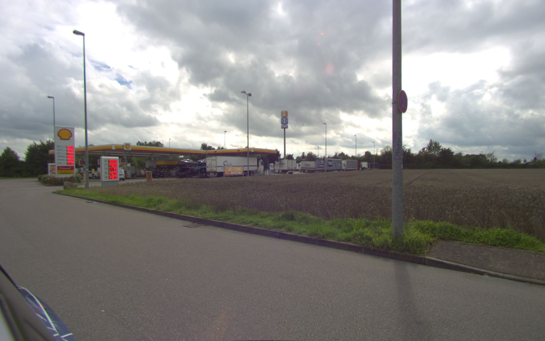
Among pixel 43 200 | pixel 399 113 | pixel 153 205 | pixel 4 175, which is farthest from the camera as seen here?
pixel 4 175

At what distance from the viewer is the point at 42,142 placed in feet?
244

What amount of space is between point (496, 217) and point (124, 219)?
10.0m

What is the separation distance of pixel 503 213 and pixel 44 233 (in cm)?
1032

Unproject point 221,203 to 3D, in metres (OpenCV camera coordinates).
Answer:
(-1.61, 1.11, 9.66)

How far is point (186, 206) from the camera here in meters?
10.4

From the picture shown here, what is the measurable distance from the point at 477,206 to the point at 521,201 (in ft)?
2.59

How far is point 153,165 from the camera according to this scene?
74.0 metres

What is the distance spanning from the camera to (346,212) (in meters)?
7.53

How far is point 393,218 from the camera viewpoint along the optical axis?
266 inches

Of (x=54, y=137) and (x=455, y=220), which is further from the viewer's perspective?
(x=54, y=137)

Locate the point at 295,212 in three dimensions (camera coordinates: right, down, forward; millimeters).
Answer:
(720, 1133, 7649)

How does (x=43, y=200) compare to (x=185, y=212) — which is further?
(x=43, y=200)

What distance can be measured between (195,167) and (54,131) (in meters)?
22.0

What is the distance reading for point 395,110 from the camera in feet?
17.3

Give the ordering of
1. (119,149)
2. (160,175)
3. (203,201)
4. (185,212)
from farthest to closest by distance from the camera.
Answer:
(160,175) > (119,149) > (203,201) > (185,212)

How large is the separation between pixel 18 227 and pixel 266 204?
7.09 metres

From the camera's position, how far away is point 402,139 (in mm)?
5261

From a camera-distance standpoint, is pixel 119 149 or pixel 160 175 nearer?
pixel 119 149

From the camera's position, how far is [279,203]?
9.14 meters

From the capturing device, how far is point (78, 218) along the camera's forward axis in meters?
9.46

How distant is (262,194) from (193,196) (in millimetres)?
3704

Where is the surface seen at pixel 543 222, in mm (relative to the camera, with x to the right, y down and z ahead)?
(4873, 906, 5019)
